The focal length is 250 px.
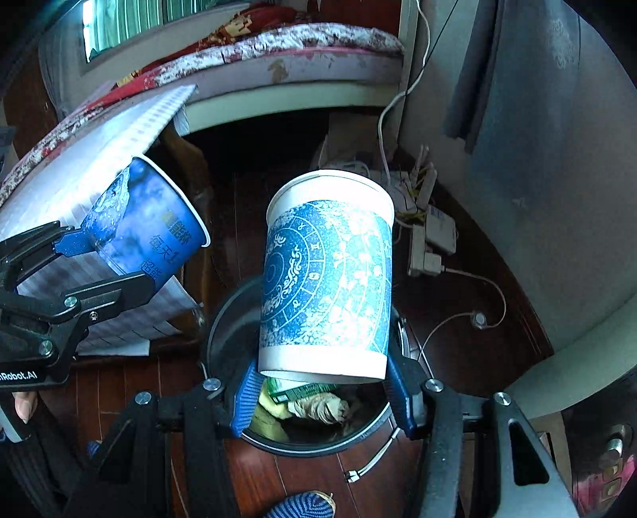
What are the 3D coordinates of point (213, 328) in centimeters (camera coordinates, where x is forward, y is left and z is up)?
(27.1, 12.9, -6.4)

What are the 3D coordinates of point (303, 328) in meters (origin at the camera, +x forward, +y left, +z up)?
(0.078, 0.005, -0.017)

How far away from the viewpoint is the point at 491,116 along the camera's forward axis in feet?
0.939

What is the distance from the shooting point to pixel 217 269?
61.7cm

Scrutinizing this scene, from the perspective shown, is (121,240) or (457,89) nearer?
(121,240)

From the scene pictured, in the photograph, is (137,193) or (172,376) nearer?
(137,193)

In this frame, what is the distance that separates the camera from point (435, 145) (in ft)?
2.238

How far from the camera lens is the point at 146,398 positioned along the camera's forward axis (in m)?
0.061

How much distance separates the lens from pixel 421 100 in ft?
2.118

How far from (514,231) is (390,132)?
20.45 inches

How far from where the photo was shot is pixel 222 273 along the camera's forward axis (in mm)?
610

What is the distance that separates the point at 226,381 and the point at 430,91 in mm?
909

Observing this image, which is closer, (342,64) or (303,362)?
(303,362)

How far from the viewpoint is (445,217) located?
67.8cm

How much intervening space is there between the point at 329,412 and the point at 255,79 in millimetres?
810

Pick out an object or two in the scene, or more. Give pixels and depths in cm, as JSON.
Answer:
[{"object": "white cup", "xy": [328, 274], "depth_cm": 8.4}]

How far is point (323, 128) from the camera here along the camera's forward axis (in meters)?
0.857

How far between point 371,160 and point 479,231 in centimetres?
46.2
